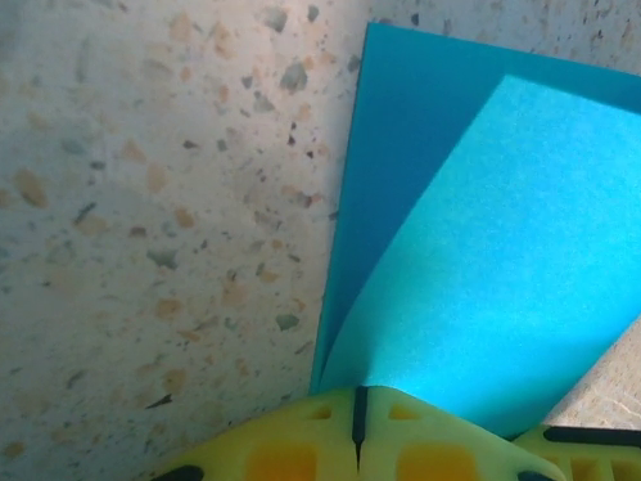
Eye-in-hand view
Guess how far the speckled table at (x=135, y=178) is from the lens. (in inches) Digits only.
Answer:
2
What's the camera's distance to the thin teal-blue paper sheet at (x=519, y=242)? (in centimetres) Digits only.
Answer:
9
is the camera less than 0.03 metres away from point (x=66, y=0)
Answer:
No
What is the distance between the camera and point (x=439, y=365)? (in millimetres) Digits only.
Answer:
101
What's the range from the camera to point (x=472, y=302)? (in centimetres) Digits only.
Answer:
9
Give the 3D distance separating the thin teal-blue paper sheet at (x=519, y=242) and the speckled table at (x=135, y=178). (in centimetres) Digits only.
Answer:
7
